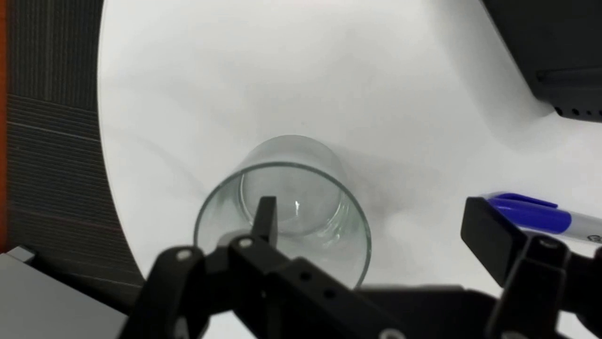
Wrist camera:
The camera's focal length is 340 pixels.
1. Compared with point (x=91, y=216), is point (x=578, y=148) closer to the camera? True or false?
True.
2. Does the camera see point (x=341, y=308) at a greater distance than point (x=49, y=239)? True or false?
False.
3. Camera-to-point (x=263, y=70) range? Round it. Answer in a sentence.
It's about 22 cm away.
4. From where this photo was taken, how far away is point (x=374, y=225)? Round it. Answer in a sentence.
I'd say 25 cm.
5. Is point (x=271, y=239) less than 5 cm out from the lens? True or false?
False.
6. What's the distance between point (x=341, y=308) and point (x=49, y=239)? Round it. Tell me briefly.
Approximately 121 cm.
